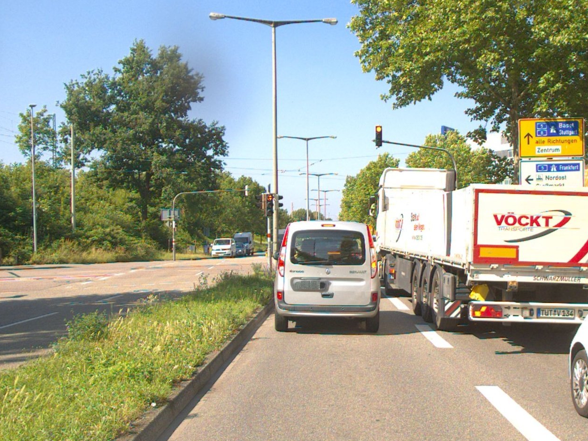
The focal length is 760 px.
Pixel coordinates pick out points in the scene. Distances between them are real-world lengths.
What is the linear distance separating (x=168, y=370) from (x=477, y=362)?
4.10 metres

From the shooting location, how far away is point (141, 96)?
255 ft

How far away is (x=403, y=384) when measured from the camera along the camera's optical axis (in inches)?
313

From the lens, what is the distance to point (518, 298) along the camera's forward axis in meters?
13.0

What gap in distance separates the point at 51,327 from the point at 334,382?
8016 millimetres

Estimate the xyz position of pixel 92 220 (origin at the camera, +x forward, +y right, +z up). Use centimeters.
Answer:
(5966, -1561, -3)

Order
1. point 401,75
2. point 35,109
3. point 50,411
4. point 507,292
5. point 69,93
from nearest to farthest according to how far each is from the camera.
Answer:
point 50,411 → point 507,292 → point 401,75 → point 35,109 → point 69,93

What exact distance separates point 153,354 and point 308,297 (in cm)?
422

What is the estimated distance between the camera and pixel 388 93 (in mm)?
25662

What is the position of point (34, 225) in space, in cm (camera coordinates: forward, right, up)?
(5543, -1856, -36)

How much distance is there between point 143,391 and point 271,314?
29.8ft

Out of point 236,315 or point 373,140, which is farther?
point 373,140

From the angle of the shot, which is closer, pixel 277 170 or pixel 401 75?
pixel 401 75

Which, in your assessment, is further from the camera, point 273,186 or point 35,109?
point 35,109

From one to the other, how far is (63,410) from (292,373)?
332cm

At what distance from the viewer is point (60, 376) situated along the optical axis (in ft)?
24.2

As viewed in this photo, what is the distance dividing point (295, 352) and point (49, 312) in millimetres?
9717

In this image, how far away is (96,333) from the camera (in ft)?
31.5

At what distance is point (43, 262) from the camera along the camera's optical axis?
51904mm

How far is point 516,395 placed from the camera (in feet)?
24.1

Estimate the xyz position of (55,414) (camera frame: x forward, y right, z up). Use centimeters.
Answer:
(555, -172, -133)

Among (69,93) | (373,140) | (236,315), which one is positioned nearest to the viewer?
(236,315)

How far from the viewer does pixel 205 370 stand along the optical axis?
26.8ft
